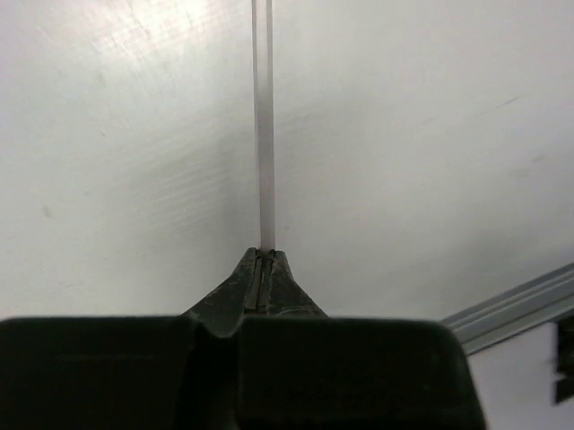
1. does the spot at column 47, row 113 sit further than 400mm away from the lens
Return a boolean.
False
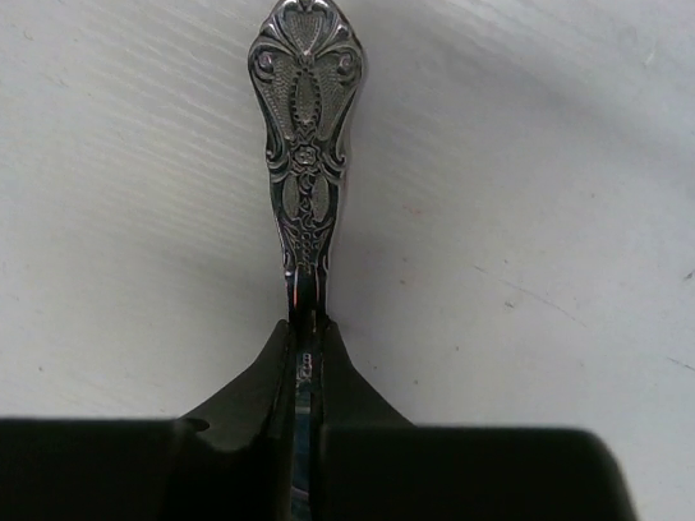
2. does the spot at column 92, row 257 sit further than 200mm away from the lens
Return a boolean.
False
